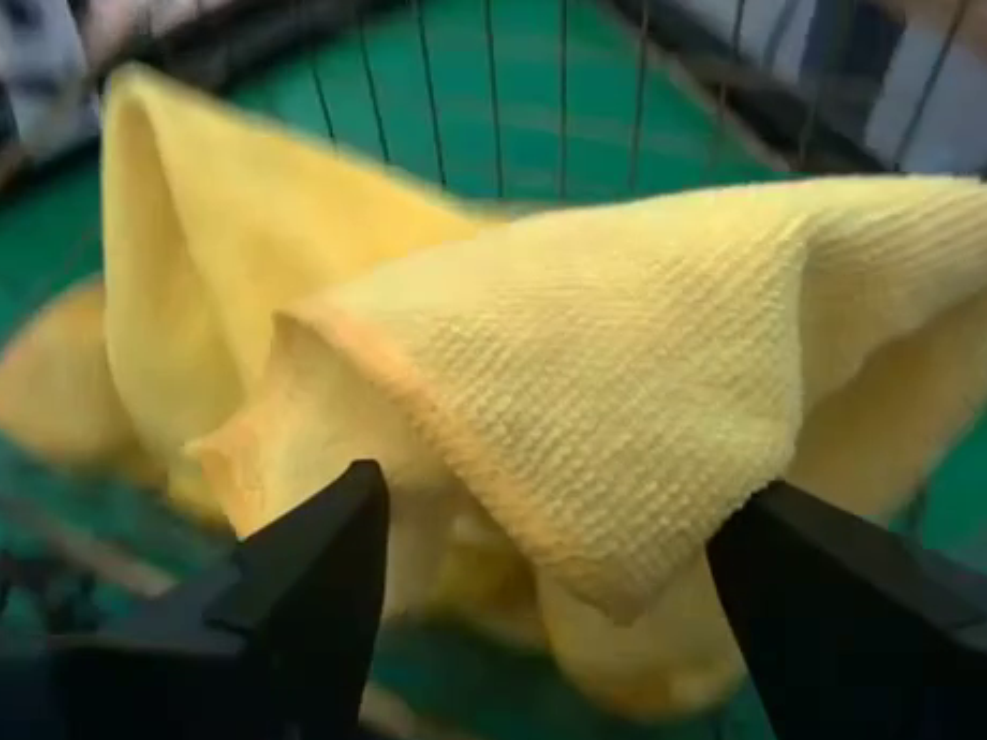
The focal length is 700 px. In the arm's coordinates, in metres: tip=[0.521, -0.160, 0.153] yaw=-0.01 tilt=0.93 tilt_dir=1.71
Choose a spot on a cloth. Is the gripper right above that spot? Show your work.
Cloth: at (588, 365)
Spot straight below the gripper: (542, 505)
Gap right in the image ≈ 0.009 m
Gap up in the image ≈ 0.010 m
Image right, in the arm's axes = (cos(yaw), sin(yaw)) = (cos(-0.01), sin(-0.01)) = (1.000, -0.010)
Image up, in the arm's axes = (-sin(yaw), cos(yaw)) = (0.010, 1.000)
Move = gap right * image right + gap up * image up = 0.009 * (1.000, -0.010) + 0.010 * (0.010, 1.000) = (0.009, 0.010) m
New position = tip + move = (0.521, -0.160) + (0.009, 0.010) = (0.530, -0.150) m
Length of the move = sqrt(0.009^2 + 0.010^2) = 0.013 m
Lined up (within 0.02 m)? 0.013 < 0.02, so yes
